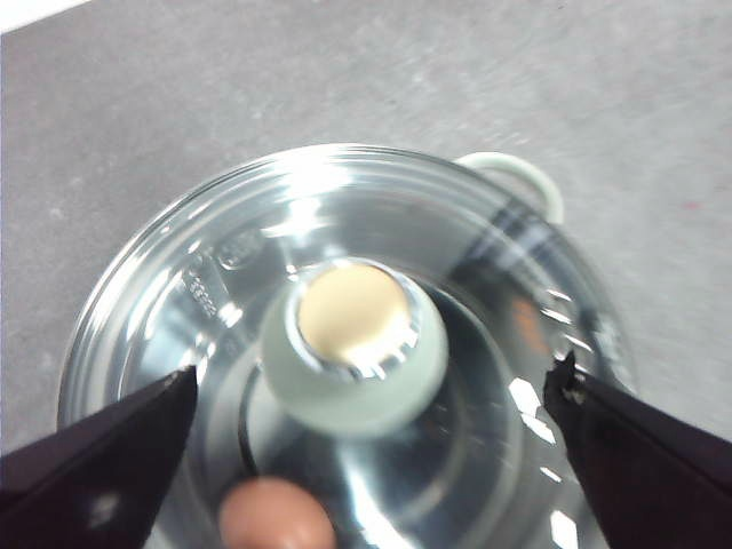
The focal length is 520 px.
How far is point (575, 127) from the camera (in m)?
0.484
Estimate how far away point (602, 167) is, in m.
0.464
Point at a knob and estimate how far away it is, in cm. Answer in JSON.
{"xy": [352, 356], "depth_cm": 17.9}
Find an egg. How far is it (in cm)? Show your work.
Location: (276, 518)
Edges: (220, 512), (325, 512)
Span in the image = 325 - 220 = 105 px
True span: about 5.1 cm
Distance = focal length * true span / span in the image = 520 * 5.1 / 105 = 25.3 cm
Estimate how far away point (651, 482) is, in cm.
9.3
